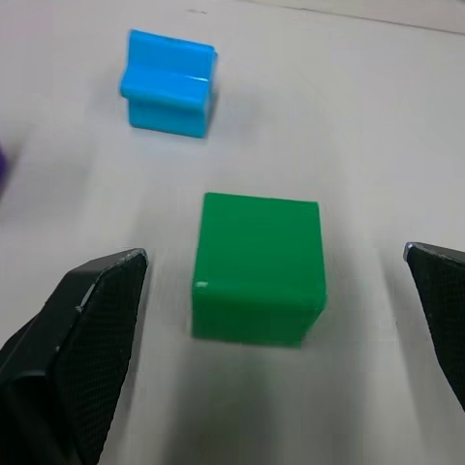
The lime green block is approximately 2.7 cm in width.
